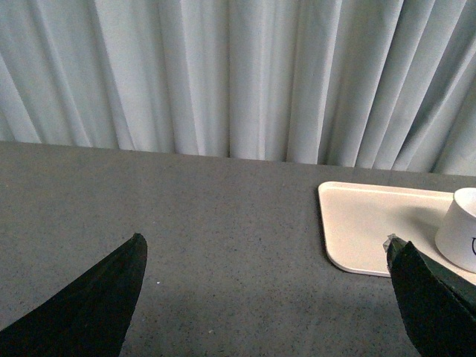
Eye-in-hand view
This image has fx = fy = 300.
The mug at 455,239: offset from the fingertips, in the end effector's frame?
Right 10.8 inches, down 7.3 inches, forward 8.5 inches
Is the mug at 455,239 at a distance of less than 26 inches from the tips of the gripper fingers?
Yep
